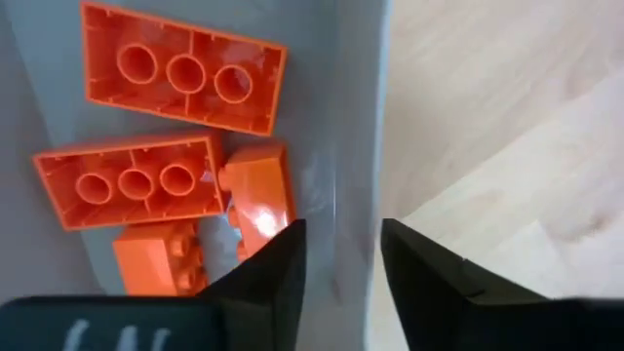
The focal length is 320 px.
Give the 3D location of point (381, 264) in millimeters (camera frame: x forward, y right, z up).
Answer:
(169, 36, -46)

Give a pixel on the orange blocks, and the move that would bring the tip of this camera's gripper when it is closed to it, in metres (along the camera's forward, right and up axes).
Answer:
(177, 179), offset (0.009, -0.062, 0.018)

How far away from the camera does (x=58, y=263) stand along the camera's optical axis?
0.439 feet

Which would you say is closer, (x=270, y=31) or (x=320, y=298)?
(x=270, y=31)

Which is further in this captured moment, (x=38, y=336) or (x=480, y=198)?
(x=480, y=198)

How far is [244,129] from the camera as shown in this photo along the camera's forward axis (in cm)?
11.1

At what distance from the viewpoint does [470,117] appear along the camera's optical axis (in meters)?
0.145

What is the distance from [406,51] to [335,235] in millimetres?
88

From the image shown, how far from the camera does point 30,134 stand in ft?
0.403

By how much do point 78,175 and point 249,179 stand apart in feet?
0.231

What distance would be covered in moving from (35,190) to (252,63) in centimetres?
10.2

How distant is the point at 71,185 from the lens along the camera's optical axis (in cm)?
12.3

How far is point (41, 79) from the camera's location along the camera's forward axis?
0.399 ft

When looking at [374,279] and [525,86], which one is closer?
[525,86]

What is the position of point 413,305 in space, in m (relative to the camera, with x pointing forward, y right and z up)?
(0.079, 0.025, -0.032)

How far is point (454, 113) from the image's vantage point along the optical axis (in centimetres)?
14.4

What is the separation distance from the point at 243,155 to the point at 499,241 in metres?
0.145

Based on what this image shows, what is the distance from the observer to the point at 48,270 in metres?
0.130
